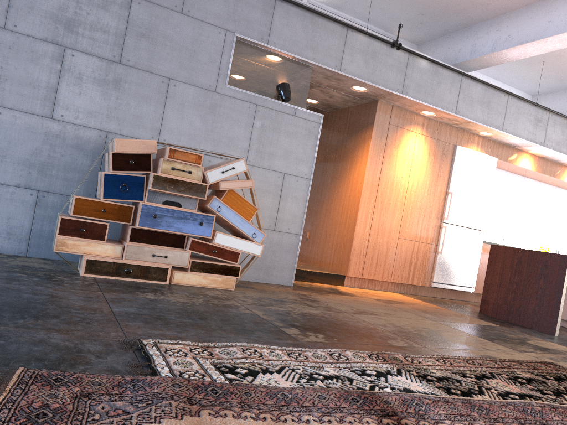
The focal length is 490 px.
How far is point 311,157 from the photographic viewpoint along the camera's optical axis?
19.7ft

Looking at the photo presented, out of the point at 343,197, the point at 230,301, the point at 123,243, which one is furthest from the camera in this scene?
the point at 343,197

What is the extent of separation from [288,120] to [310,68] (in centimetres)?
77

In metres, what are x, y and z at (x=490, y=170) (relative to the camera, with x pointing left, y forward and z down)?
(-3.08, 8.10, -0.88)

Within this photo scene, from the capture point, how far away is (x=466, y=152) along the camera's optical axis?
7.81m

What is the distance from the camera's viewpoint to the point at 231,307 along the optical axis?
3.93 m

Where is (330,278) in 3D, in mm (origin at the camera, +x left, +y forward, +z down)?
(-366, 6920, 775)

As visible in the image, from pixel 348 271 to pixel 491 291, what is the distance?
6.43 feet

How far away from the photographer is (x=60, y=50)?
4.65 m

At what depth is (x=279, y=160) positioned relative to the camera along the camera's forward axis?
5.81 meters

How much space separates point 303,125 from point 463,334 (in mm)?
2988

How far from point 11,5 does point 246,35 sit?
2.27 m

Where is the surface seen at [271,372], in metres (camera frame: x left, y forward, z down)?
(0.16, 2.35, 0.72)

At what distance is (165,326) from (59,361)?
2.99 ft

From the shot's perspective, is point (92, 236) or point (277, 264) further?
point (277, 264)

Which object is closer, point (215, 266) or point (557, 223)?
point (215, 266)

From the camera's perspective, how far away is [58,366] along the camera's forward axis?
1998 millimetres

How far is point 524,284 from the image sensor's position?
244 inches

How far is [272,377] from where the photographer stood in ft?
7.41

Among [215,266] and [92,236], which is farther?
[215,266]

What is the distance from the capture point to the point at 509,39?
632 cm

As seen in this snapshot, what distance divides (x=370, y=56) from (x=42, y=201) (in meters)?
4.19

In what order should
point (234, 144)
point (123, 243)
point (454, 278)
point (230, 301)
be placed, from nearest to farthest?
point (230, 301) → point (123, 243) → point (234, 144) → point (454, 278)
